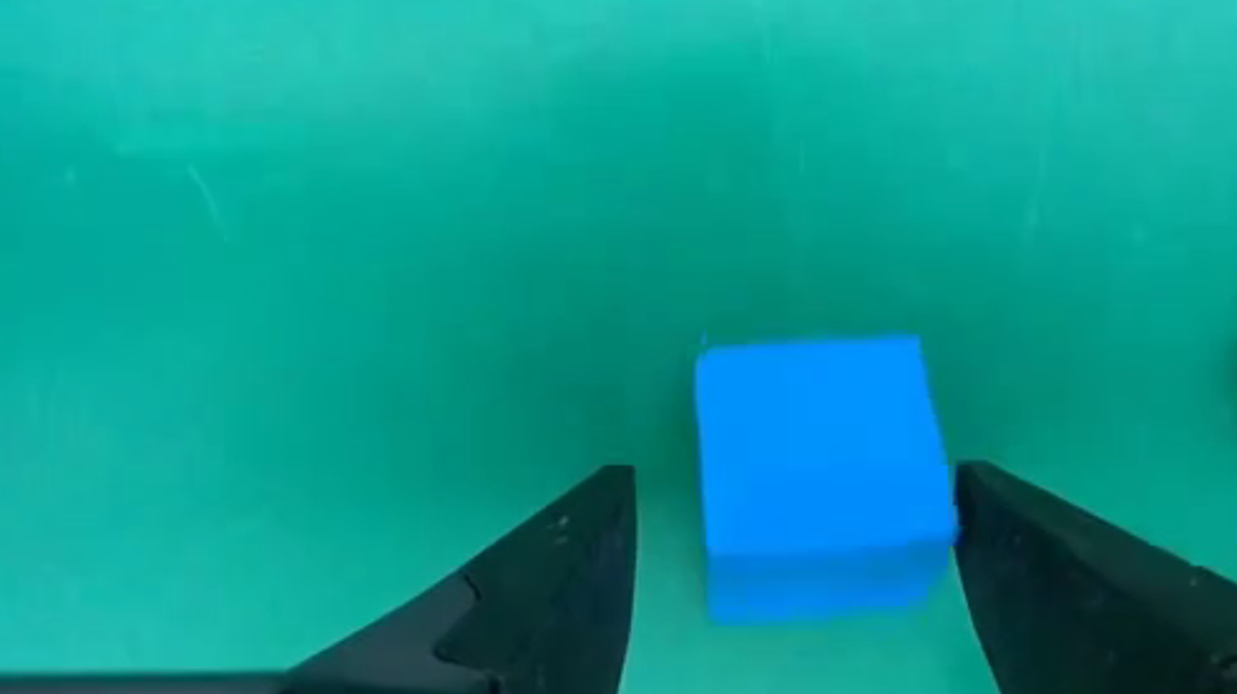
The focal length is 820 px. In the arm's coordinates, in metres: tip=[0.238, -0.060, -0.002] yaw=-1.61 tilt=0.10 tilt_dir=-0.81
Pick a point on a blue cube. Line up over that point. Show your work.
Blue cube: at (820, 479)
Going straight down, the gripper lands at: (788, 504)
Gap right in the image ≈ 0.002 m
Gap up in the image ≈ 0.011 m
Image right, in the arm's axes = (cos(yaw), sin(yaw)) = (cos(-1.61), sin(-1.61)) = (-0.039, -0.999)
Image up, in the arm's axes = (-sin(yaw), cos(yaw)) = (0.999, -0.039)
Move = gap right * image right + gap up * image up = 0.002 * (-0.039, -0.999) + 0.011 * (0.999, -0.039) = (0.011, -0.002) m
Target = tip + move = (0.238, -0.060) + (0.011, -0.002) = (0.249, -0.062) m
Length of the move = sqrt(0.011^2 + (-0.002)^2) = 0.011 m
Already lined up (within 0.02 m)? 0.011 < 0.02, so yes
